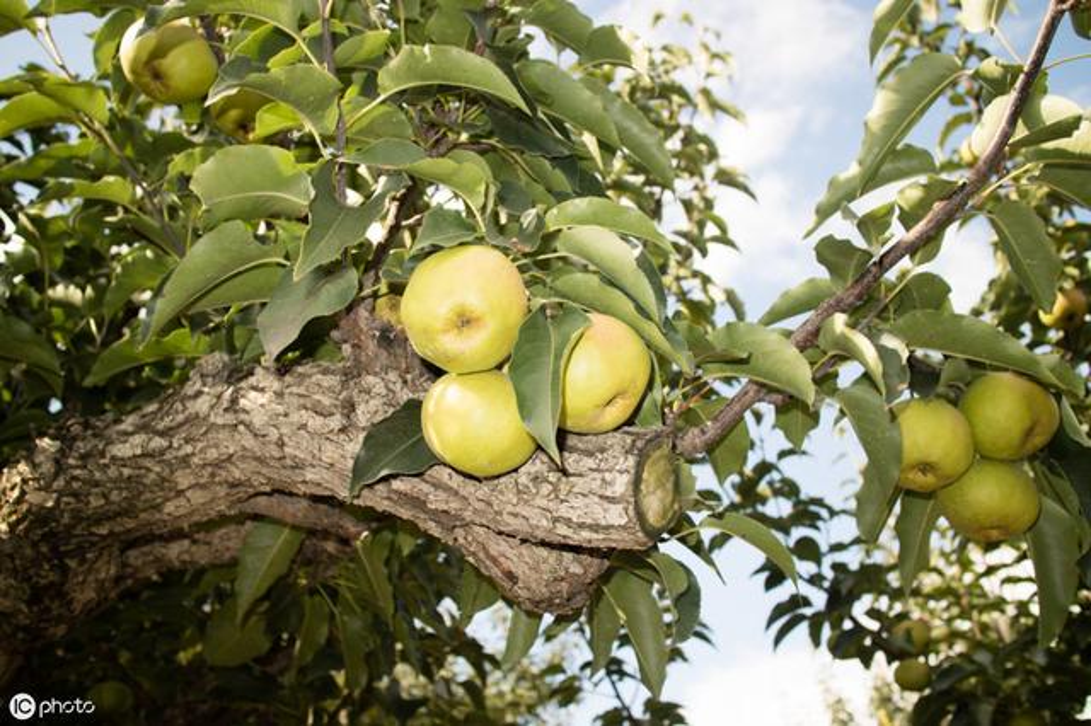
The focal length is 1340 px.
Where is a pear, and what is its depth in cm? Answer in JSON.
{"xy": [933, 445], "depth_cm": 95.7}
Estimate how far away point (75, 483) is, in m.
1.072
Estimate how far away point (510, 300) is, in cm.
78.8
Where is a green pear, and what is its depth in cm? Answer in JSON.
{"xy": [464, 309], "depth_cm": 77.3}
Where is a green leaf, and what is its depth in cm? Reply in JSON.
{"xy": [970, 341], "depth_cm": 91.1}
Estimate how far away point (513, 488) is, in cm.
86.8
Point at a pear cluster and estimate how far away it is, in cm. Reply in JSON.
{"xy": [483, 338], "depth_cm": 78.7}
